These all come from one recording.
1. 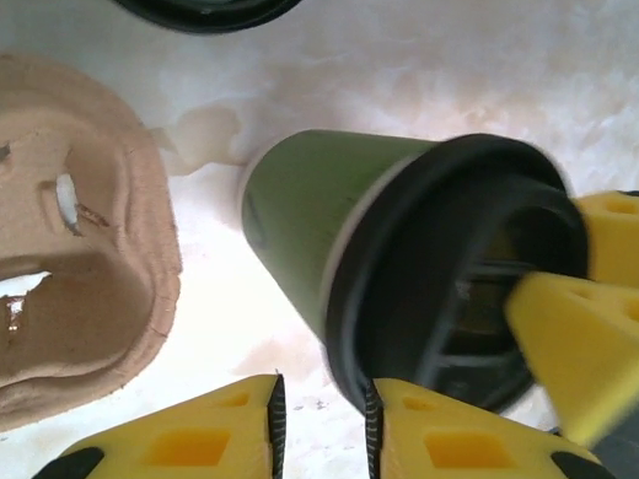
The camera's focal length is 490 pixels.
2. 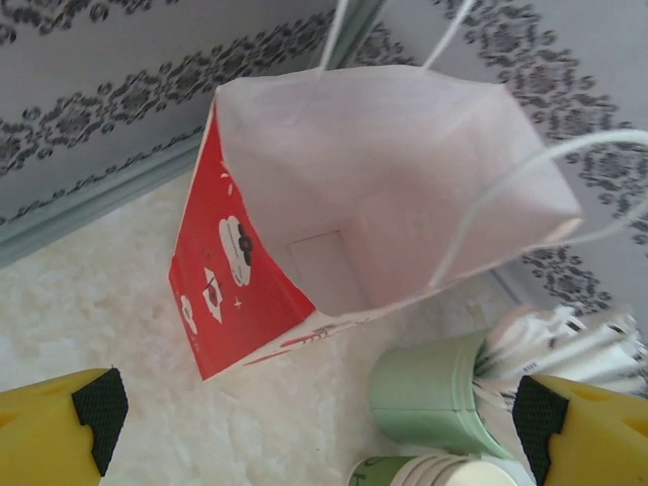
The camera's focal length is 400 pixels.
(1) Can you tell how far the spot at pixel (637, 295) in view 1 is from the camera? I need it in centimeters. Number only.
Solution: 11.6
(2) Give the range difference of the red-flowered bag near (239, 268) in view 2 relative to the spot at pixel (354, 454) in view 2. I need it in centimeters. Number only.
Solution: -19.3
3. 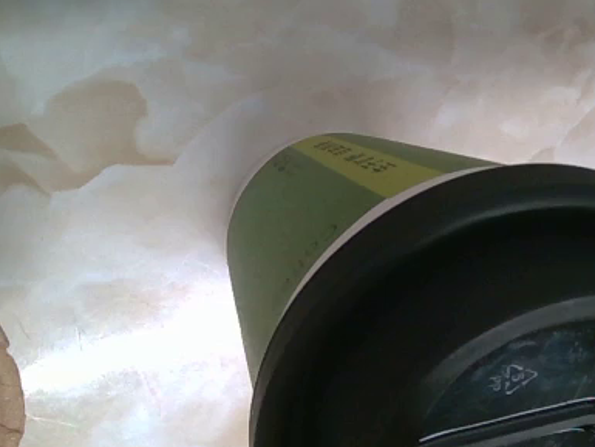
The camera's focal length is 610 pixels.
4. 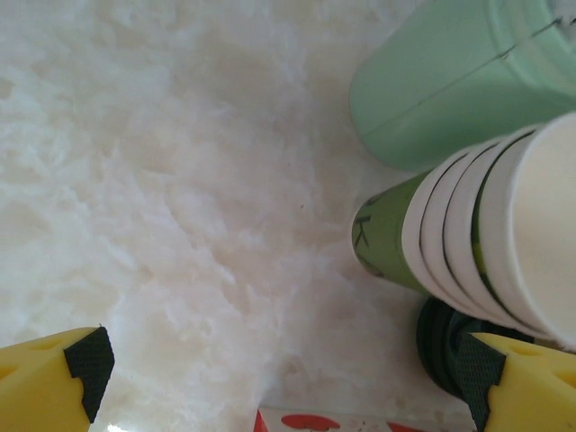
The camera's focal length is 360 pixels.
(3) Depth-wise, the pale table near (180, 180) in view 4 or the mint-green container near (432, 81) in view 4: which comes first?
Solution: mint-green container
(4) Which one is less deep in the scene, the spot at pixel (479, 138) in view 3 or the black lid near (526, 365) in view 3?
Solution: black lid near (526, 365) in view 3
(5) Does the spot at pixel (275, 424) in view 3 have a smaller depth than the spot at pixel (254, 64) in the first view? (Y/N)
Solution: Y
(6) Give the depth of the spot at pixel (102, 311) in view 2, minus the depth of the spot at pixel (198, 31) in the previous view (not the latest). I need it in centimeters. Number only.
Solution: 18.7
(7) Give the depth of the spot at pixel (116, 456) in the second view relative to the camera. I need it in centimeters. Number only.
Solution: 32.8
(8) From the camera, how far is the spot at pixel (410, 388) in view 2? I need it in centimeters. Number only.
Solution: 37.2
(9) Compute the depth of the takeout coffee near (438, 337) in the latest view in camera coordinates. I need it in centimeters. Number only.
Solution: 24.8
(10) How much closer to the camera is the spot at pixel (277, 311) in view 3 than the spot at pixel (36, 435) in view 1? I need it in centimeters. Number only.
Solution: 9.6
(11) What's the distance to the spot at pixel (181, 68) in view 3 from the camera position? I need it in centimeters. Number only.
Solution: 17.6
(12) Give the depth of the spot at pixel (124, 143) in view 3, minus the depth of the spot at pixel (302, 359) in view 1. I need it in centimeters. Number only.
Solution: -8.1
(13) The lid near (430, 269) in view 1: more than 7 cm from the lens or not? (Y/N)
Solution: Y
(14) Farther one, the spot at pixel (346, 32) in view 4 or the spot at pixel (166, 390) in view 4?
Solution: spot at pixel (346, 32) in view 4
